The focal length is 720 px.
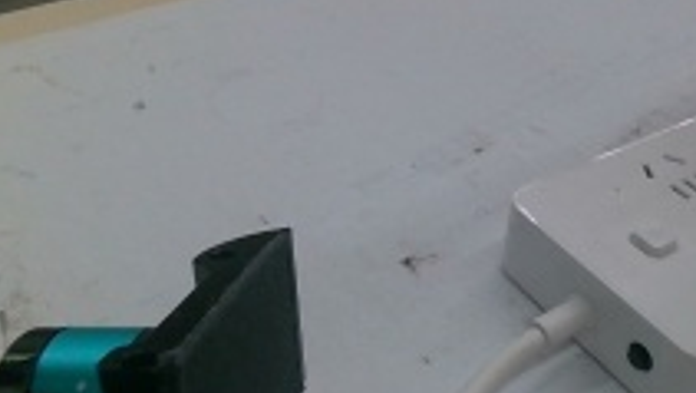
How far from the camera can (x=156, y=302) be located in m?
0.24

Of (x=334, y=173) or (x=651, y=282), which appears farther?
(x=334, y=173)

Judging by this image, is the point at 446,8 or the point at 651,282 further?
the point at 446,8

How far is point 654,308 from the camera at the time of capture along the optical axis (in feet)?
0.61

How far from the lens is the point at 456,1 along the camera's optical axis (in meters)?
0.43

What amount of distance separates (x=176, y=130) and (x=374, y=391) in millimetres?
162

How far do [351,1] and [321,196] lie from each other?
0.18m

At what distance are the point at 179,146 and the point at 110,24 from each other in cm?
12.6

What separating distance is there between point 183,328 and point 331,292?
6.38 inches

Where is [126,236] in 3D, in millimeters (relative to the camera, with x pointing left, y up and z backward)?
(75, -15, -268)

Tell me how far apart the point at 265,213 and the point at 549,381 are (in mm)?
124

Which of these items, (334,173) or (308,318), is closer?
(308,318)

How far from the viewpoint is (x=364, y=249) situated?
257 millimetres

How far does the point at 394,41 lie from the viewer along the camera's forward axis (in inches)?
15.19

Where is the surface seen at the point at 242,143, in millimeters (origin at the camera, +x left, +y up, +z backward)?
(42, 21, -313)

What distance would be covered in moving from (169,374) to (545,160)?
0.24 m

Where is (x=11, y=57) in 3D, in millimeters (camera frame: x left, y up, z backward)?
(155, 64, -379)

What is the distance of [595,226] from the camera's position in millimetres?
214

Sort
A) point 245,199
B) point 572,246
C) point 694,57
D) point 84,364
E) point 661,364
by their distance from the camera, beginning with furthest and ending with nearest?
point 694,57, point 245,199, point 572,246, point 661,364, point 84,364

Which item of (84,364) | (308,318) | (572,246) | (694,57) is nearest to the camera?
(84,364)

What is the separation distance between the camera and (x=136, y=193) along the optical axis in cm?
28.8

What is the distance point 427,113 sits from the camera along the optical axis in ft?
1.08

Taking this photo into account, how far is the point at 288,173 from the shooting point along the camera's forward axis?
295mm
